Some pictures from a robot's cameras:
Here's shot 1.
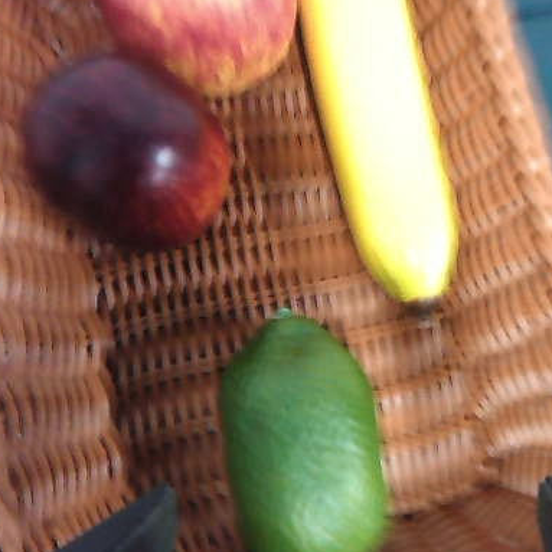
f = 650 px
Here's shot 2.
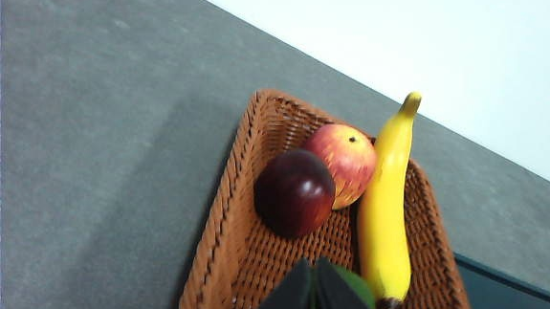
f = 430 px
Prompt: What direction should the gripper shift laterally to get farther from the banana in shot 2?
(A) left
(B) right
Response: A

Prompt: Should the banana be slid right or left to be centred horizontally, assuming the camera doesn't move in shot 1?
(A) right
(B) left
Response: B

